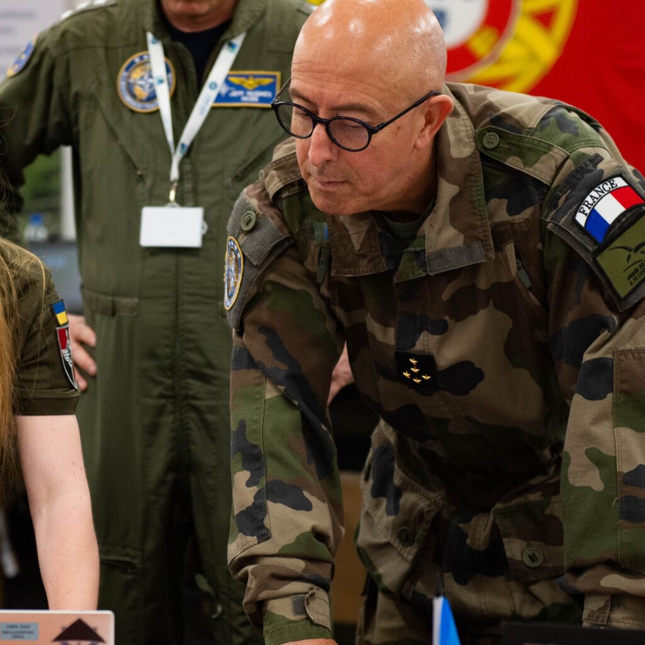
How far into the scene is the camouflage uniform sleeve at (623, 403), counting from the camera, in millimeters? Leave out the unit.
1794
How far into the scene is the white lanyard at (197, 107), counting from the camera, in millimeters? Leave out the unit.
2604
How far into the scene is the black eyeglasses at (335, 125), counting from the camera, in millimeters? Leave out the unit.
1853
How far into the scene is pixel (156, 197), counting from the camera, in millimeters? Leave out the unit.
2614
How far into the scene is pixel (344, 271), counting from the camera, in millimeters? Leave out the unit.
1962
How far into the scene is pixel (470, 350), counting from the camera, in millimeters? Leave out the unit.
1945
